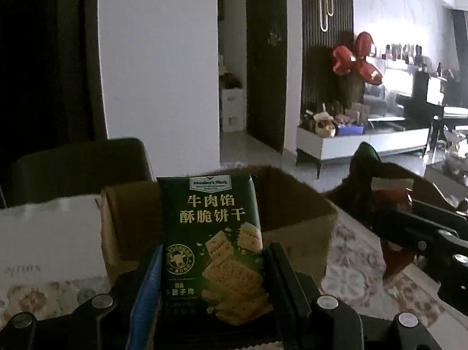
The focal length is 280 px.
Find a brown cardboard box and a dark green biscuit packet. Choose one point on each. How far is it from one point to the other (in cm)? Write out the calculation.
Brown cardboard box: pixel (125, 221), depth ≈ 34.2 cm
Dark green biscuit packet: pixel (213, 262), depth ≈ 11.5 cm
Offset across the image ≈ 11.5 cm
Depth offset = 34.2 - 11.5 = 22.7 cm
Straight-line distance = sqrt(offset across the image^2 + depth offset^2) = sqrt(11.5^2 + 22.7^2) = 25.4 cm
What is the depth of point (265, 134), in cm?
327.5
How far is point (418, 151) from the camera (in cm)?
290.2
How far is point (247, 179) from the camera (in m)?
0.141
